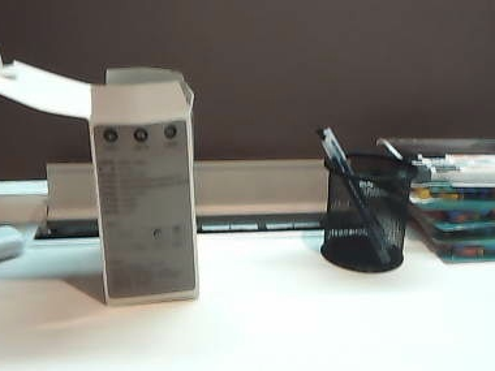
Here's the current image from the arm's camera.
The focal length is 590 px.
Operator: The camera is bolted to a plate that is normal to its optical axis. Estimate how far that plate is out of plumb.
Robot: 19 degrees
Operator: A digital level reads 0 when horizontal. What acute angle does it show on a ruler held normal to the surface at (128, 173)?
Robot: 2 degrees
